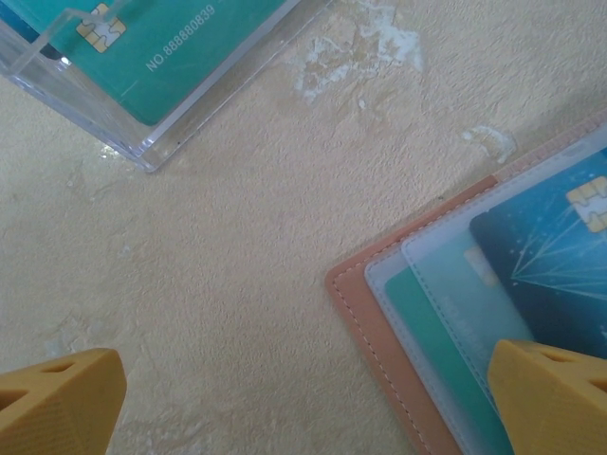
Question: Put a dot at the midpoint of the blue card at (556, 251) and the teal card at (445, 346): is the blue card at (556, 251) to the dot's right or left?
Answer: right

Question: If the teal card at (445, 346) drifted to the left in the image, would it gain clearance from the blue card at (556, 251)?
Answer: yes

